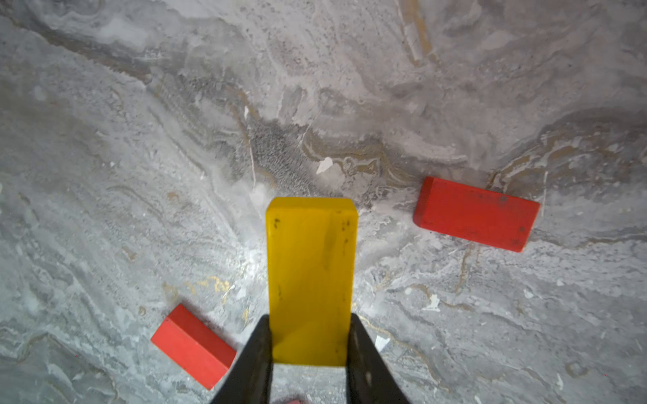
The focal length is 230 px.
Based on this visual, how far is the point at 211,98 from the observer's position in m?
0.153

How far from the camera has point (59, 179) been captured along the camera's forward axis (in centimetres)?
17.7

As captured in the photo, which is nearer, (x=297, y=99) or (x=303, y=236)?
(x=303, y=236)

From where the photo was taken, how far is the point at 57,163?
0.574 ft

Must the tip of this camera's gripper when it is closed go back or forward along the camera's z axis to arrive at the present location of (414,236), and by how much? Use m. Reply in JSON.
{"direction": "forward", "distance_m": 0.057}

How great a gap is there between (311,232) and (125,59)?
18.4 cm

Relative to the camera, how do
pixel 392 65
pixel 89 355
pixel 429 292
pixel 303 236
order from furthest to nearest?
pixel 89 355
pixel 429 292
pixel 392 65
pixel 303 236

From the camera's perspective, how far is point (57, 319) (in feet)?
0.659

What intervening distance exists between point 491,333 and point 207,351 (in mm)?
206

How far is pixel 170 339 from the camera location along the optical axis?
17.2 cm

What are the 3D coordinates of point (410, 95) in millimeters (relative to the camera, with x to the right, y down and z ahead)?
(62, -60, 139)

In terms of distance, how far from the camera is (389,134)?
14.4 centimetres

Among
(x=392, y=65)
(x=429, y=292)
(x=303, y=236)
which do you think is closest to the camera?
(x=303, y=236)

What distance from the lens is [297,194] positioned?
0.515ft

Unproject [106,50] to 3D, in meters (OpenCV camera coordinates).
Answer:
(-0.140, -0.096, 0.156)

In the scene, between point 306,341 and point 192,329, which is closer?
point 306,341

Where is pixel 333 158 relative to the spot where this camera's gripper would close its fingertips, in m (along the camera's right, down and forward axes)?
(0.014, -0.076, 0.055)

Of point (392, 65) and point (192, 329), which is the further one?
point (192, 329)

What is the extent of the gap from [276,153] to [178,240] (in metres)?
0.100

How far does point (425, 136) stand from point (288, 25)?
107mm

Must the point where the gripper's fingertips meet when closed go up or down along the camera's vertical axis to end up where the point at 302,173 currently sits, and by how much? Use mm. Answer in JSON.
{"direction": "up", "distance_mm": 67}

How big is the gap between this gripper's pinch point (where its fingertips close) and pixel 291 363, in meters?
0.018

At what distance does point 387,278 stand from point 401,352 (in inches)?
2.22

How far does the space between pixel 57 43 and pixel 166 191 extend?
0.398 feet

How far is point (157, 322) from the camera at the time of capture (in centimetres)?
18.9

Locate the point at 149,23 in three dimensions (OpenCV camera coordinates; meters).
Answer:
(-0.106, -0.109, 0.149)

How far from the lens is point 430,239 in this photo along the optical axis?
0.498 feet
